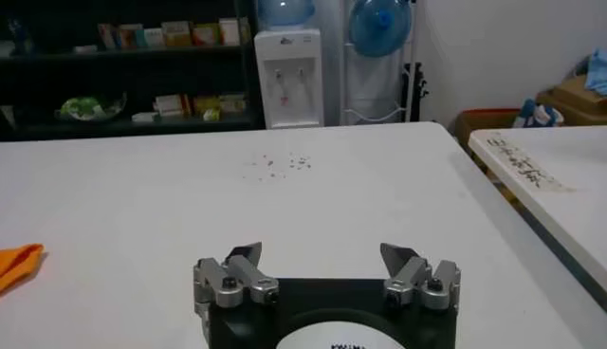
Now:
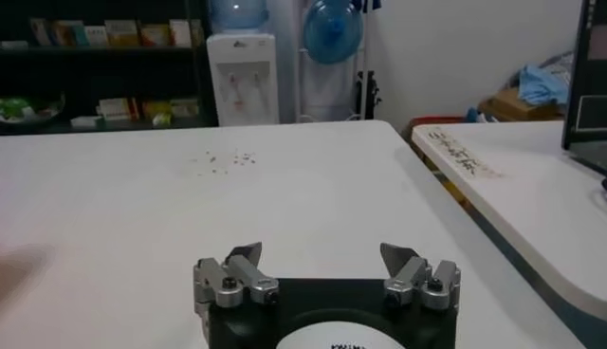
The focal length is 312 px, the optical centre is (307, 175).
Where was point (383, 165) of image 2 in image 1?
[438, 172]
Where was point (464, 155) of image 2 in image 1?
[527, 165]
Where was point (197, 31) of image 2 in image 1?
[245, 29]
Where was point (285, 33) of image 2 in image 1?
[330, 27]
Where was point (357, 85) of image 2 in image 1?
[402, 78]
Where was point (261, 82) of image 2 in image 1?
[306, 77]
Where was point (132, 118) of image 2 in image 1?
[184, 113]
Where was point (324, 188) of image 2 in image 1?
[379, 195]
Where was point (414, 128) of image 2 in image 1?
[471, 133]
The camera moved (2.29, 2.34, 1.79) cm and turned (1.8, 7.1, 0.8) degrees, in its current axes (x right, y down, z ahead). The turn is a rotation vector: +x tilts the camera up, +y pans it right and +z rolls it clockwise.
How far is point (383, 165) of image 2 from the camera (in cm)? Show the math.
In image 1: (438, 172)
Lens distortion: small
Without the rotation = (438, 172) rotated by (-1.8, -7.1, -0.8) degrees = (395, 180)
Shift in y = 180 − 165 = 15 px
Pixels from centre = 180 − 175 = 5 px
Depth = (focal length × move down − pixels from centre × move ahead) ÷ shift = (312 × 2.34 − 5 × 1.79) ÷ 15 = (730.08 − 8.95) ÷ 15 = 721.13 ÷ 15 = 48.1 cm
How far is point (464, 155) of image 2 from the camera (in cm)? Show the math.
In image 1: (527, 165)
Lens distortion: small
Without the rotation = (527, 165) rotated by (-1.8, -7.1, -0.8) degrees = (473, 173)
Shift in y = 173 − 155 = 18 px
Pixels from centre = 173 − 175 = -2 px
Depth = (focal length × move down − pixels from centre × move ahead) ÷ shift = (312 × 2.34 − (-2) × 1.79) ÷ 18 = (730.08 − (-3.58)) ÷ 18 = 733.66 ÷ 18 = 40.8 cm
